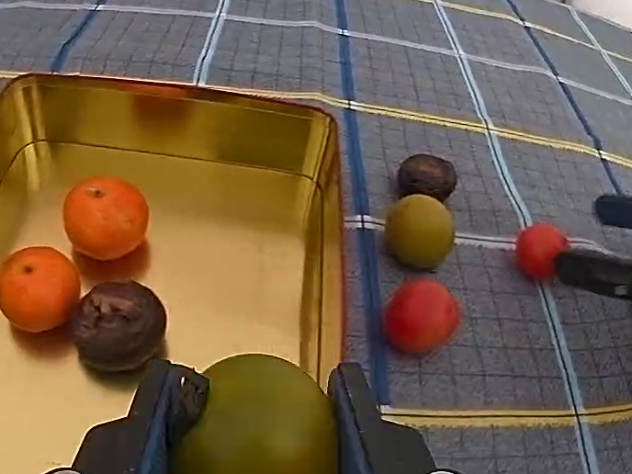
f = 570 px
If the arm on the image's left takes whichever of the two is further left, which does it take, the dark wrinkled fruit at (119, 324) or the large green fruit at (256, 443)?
The dark wrinkled fruit
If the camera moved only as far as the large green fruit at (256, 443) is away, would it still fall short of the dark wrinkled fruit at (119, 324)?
Yes
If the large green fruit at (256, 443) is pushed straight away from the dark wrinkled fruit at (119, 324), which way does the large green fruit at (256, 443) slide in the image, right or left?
Right
